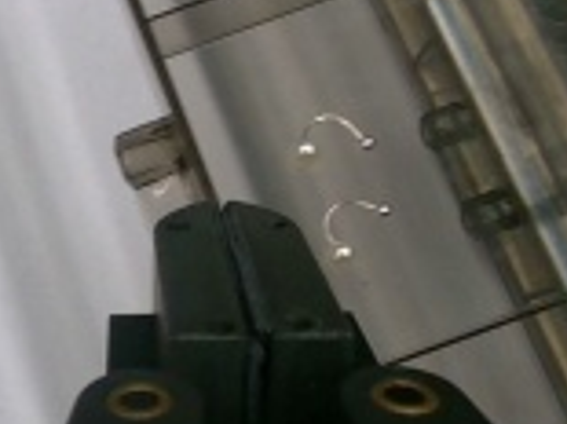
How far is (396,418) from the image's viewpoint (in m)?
0.07

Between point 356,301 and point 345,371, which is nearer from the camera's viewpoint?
point 345,371

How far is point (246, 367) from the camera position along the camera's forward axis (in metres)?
0.08

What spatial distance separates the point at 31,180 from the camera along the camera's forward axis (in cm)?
21.7

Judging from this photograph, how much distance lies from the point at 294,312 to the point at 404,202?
15.5 centimetres

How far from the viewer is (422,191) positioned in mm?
232

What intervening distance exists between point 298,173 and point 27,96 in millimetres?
81

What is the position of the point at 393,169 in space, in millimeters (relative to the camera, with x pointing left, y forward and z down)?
(-30, 232, -12)

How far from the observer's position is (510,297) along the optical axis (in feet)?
0.75

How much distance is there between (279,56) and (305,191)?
0.04m

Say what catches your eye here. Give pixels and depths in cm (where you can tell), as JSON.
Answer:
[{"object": "drawer", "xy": [404, 191], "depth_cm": 23.1}, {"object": "small clear knob", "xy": [148, 151]}]

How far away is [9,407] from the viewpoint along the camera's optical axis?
7.95 inches

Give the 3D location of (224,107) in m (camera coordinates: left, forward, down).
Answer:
(0.017, 0.230, -0.030)

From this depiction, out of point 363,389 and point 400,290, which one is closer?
point 363,389

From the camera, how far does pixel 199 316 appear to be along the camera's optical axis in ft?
0.26

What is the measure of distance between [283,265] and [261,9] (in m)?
0.16

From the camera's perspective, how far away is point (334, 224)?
22.6cm

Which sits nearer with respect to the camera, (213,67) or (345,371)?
(345,371)
